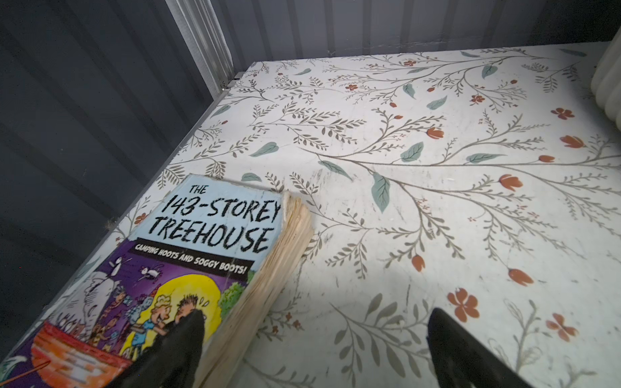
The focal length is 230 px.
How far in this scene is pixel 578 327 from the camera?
0.380 feet

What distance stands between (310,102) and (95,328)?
0.896ft

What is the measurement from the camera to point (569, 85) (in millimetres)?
231

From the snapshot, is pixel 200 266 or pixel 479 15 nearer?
pixel 200 266

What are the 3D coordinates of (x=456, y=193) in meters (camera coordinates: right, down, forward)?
(0.116, 0.000, 0.176)

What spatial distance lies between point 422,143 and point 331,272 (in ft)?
0.484

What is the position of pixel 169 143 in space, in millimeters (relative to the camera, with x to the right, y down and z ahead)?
(-218, -73, 354)

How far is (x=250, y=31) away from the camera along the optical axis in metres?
0.384

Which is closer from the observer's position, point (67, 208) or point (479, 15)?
point (67, 208)

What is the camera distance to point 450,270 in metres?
0.143

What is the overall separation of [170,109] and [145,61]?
63 millimetres

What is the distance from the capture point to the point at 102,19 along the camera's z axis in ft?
0.852

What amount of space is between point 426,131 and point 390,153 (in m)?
0.048

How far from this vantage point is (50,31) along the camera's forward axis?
0.221 m

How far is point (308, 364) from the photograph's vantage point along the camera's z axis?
126 millimetres

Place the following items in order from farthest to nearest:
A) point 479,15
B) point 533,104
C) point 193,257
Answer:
1. point 479,15
2. point 533,104
3. point 193,257

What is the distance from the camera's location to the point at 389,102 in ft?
0.867

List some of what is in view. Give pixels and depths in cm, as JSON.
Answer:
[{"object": "paperback book", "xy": [208, 236], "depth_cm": 15.8}]
